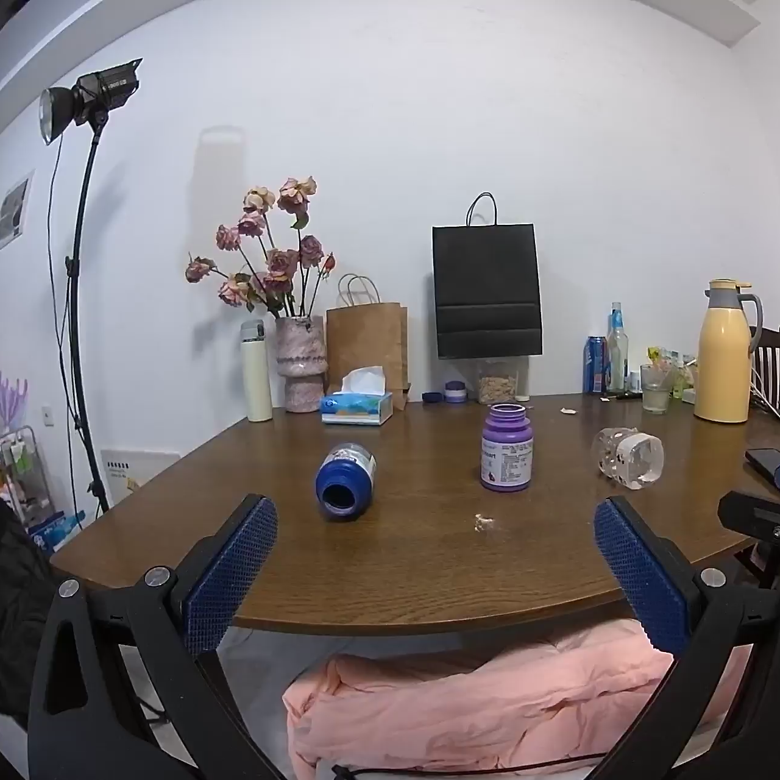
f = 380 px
Would `dist(the flower vase) < dist(the blue jar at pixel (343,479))` evaluate to true, with dist measured from the camera?
A: yes B: no
Answer:
B
To shift the view from the purple bottle at pixel (506,438) toward the blue jar, should the camera pan left or right?
A: right B: left
Answer:
B
If objects were handed over in order from the top of the image to the bottom, which of the flower vase or the blue jar would be handed over last?
A: the flower vase B: the blue jar
Answer:
B
Taking error as where the robot ended minus where it should be, in image x increasing rightward: if it should be at the purple bottle at pixel (506,438) but ended at the flower vase, is the error positive or negative?
A: negative B: positive
Answer:
A
In a NumPy image array indexed as img[row, col] with row 0 at the top, is the row index of the blue jar smaller than that of the flower vase?
A: no B: yes
Answer:
A
Suppose the purple bottle at pixel (506,438) and the flower vase were shifted, keeping their distances from the camera, so it looked straight through both. Which would be at the back, the flower vase or the purple bottle at pixel (506,438)?
A: the purple bottle B: the flower vase
Answer:
B
